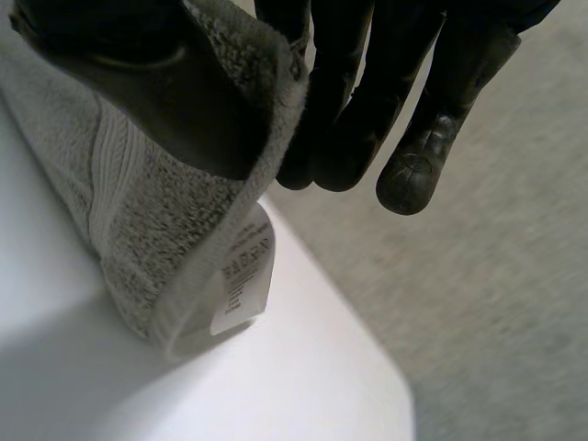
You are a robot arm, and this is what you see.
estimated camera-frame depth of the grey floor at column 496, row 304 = 25.6 inches
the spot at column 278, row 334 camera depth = 17.5 inches
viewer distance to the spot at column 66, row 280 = 10.2 inches
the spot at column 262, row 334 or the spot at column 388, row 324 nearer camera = the spot at column 262, row 334
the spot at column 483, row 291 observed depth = 25.7 inches
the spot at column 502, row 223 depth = 24.8 inches
